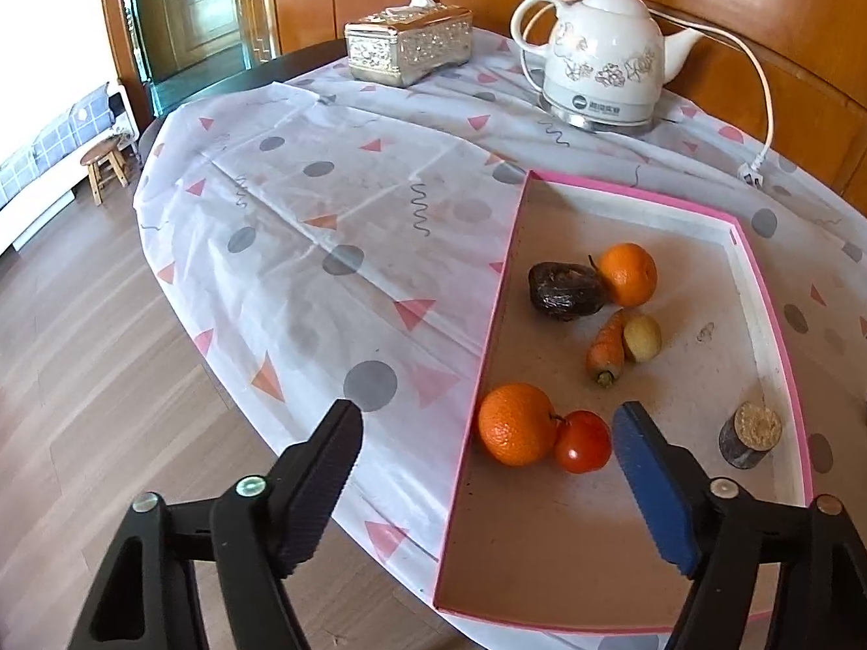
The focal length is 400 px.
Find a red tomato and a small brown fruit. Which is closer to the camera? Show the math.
Red tomato: pixel (582, 450), depth ≈ 16.8 cm
Small brown fruit: pixel (643, 338), depth ≈ 21.3 cm
Comparison: 16.8 < 21.3
Closer to the camera: red tomato
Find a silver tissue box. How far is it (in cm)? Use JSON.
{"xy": [408, 42], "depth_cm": 45.6}
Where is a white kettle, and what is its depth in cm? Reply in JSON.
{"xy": [604, 61], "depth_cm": 37.1}
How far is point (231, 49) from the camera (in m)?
2.789
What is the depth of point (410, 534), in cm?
17.7
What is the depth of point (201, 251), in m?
0.279
